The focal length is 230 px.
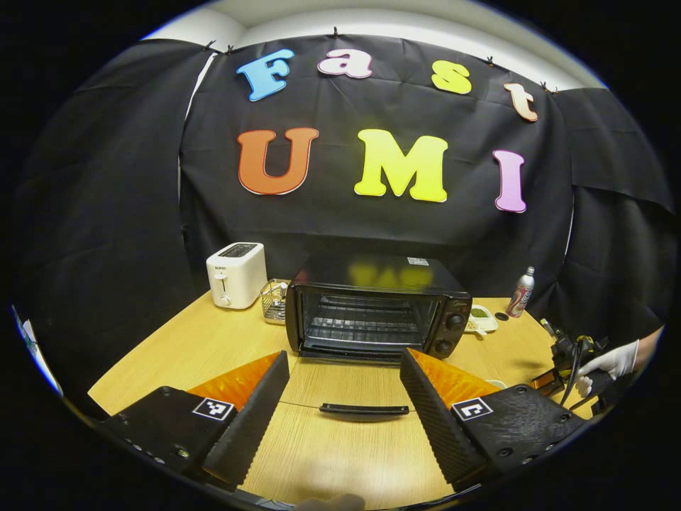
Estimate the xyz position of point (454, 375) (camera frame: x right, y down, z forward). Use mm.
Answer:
(61, 74, 95)

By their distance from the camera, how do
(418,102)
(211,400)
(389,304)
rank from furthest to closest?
1. (418,102)
2. (389,304)
3. (211,400)

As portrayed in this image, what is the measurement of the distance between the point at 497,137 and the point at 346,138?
0.614 metres

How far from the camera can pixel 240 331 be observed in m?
0.452

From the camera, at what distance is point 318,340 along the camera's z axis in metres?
0.400

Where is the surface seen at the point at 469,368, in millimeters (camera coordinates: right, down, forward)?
(256, 255, 345)

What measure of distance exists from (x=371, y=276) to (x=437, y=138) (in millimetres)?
653

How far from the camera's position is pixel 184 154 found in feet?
2.195

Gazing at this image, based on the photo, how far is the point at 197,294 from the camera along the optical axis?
0.817m

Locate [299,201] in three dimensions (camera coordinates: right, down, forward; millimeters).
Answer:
(-137, -203, 730)

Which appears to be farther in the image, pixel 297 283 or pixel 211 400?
pixel 297 283

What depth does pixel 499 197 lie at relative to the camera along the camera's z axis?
26.37 inches

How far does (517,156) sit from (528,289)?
61.2cm

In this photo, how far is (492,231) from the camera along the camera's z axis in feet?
2.319

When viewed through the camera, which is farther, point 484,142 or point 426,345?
point 484,142

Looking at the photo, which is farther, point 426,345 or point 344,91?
point 344,91

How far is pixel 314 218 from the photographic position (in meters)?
0.740

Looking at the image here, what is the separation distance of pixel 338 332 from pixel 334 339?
2.3cm

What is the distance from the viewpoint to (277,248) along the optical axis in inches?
30.19

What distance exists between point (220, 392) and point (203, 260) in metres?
0.862

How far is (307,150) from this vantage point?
0.690 metres

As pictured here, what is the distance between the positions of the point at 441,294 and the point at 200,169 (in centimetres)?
91.7

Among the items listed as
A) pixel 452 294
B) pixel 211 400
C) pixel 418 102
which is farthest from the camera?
pixel 418 102
